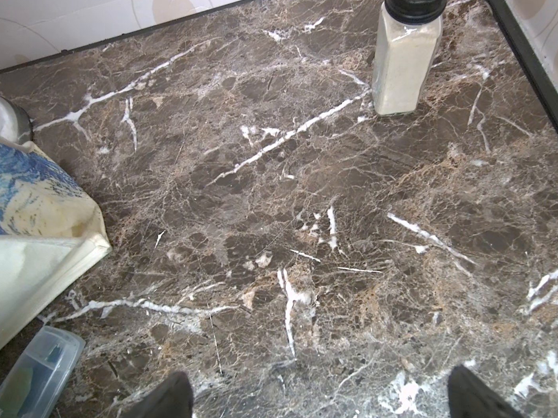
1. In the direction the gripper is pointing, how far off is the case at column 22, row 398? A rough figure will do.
Looking down the gripper's axis, the fingertips are behind the case at column 22, row 398 by 74 mm.
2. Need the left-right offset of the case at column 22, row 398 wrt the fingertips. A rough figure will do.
The side-to-side move that centers the gripper on the case at column 22, row 398 is 245 mm to the left.
